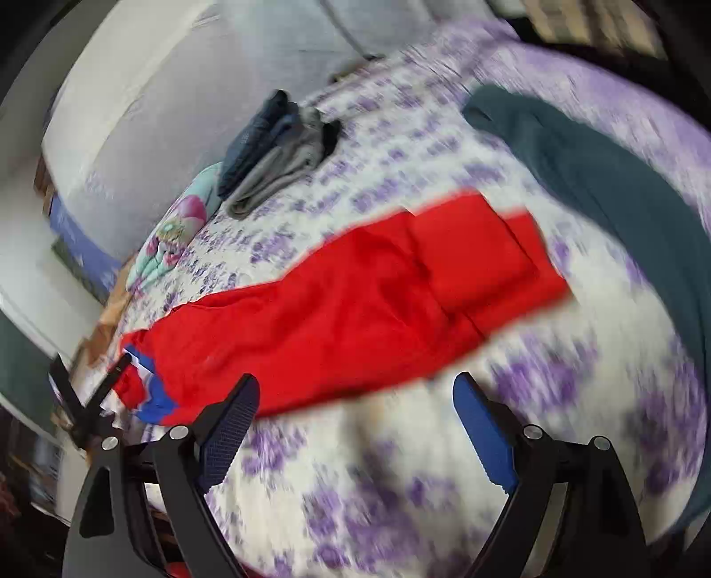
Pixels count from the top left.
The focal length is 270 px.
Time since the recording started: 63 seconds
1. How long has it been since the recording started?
It has been 63 seconds since the recording started.
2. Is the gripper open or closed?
Open
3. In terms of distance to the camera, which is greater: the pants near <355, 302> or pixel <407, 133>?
pixel <407, 133>
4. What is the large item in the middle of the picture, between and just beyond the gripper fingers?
A folded red cloth or garment
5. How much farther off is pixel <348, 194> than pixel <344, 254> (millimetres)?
138
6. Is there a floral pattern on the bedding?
Yes
